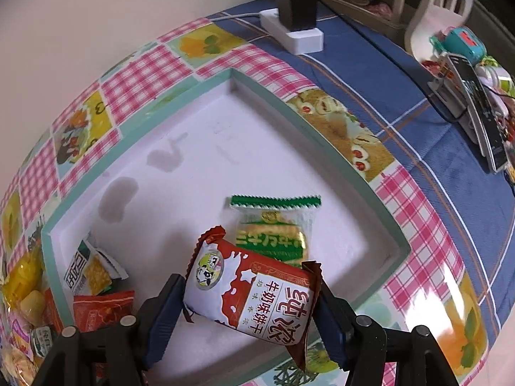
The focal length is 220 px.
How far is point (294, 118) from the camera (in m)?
0.17
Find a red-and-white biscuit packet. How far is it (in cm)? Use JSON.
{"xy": [266, 298], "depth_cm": 9.2}
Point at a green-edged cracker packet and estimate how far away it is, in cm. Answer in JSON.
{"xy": [273, 227], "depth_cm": 15.1}
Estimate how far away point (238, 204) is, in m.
0.17
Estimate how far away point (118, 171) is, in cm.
19.8
